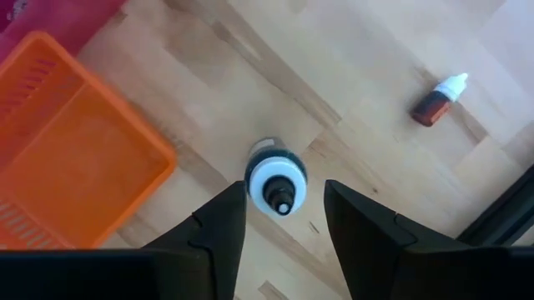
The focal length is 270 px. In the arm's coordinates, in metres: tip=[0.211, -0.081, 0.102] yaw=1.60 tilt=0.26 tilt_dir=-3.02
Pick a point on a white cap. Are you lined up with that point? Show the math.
White cap: pixel (276, 177)
Spot straight below the gripper: (290, 191)
Offset right in the image ≈ -0.006 m
Offset up in the image ≈ 0.004 m
Image right, in the arm's axes = (cos(yaw), sin(yaw)) = (cos(1.60), sin(1.60)) = (-0.029, 1.000)
Image up, in the arm's axes = (-sin(yaw), cos(yaw)) = (-1.000, -0.029)
Move = offset right × image right + offset up × image up = -0.006 × (-0.029, 1.000) + 0.004 × (-1.000, -0.029) = (-0.004, -0.006) m
Goal = tip + move = (0.211, -0.081) + (-0.004, -0.006) = (0.207, -0.087) m
Distance to move = √((-0.004)² + (-0.006)²) = 0.007 m
Lined up (within 0.02 m)? 0.007 < 0.02, so yes
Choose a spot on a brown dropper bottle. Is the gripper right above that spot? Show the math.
Brown dropper bottle: pixel (438, 99)
Spot straight below the gripper: (290, 191)
Offset right in the image ≈ 0.118 m
Offset up in the image ≈ 0.046 m
Image right, in the arm's axes = (cos(yaw), sin(yaw)) = (cos(1.60), sin(1.60)) = (-0.029, 1.000)
Image up, in the arm's axes = (-sin(yaw), cos(yaw)) = (-1.000, -0.029)
Move = offset right × image right + offset up × image up = 0.118 × (-0.029, 1.000) + 0.046 × (-1.000, -0.029) = (-0.049, 0.117) m
Goal = tip + move = (0.211, -0.081) + (-0.049, 0.117) = (0.162, 0.036) m
Distance to move = √((-0.049)² + 0.117²) = 0.127 m
Lined up (within 0.02 m)? 0.127 ≥ 0.02, so no
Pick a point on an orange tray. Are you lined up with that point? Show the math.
Orange tray: pixel (76, 167)
Spot straight below the gripper: (290, 191)
Offset right in the image ≈ -0.167 m
Offset up in the image ≈ -0.007 m (measured in the arm's xy plane; from this camera angle, the point appears above the landing spot)
Image right, in the arm's axes = (cos(yaw), sin(yaw)) = (cos(1.60), sin(1.60)) = (-0.029, 1.000)
Image up, in the arm's axes = (-sin(yaw), cos(yaw)) = (-1.000, -0.029)
Move = offset right × image right + offset up × image up = -0.167 × (-0.029, 1.000) + (-0.007) × (-1.000, -0.029) = (0.012, -0.167) m
Goal = tip + move = (0.211, -0.081) + (0.012, -0.167) = (0.223, -0.248) m
Distance to move = √(0.012² + (-0.167)²) = 0.167 m
Lined up (within 0.02 m)? 0.167 ≥ 0.02, so no
